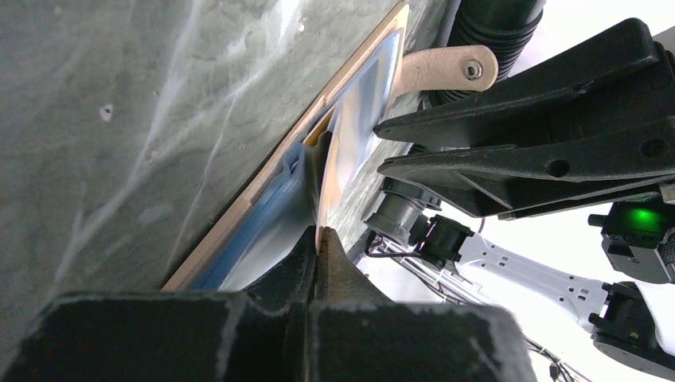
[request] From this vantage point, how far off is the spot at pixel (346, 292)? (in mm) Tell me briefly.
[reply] The spot at pixel (346, 292) is at a depth of 79 mm.
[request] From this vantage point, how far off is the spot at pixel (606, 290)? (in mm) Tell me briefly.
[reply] The spot at pixel (606, 290) is at a depth of 440 mm.
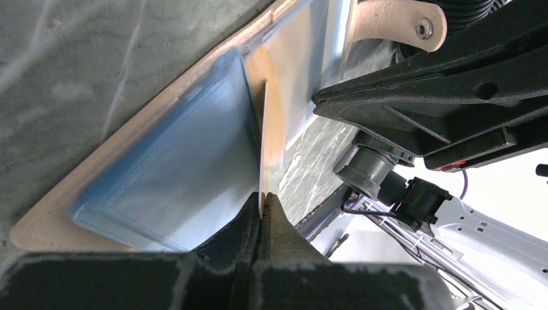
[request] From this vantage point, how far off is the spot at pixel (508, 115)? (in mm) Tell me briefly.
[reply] The spot at pixel (508, 115) is at a depth of 152 mm.
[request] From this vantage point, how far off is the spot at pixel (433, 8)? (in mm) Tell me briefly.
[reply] The spot at pixel (433, 8) is at a depth of 145 mm.
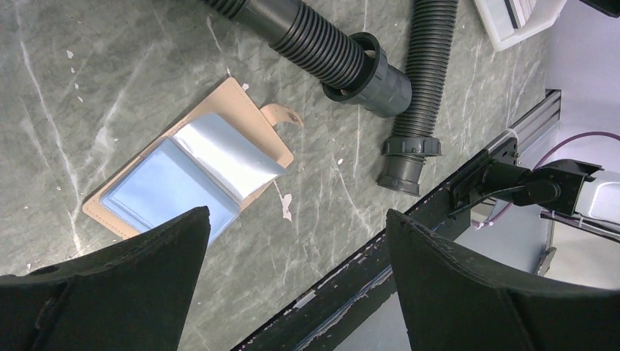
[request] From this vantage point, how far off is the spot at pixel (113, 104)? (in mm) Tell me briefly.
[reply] The spot at pixel (113, 104) is at a depth of 234 mm.
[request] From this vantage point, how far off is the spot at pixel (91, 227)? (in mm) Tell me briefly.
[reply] The spot at pixel (91, 227) is at a depth of 247 mm.
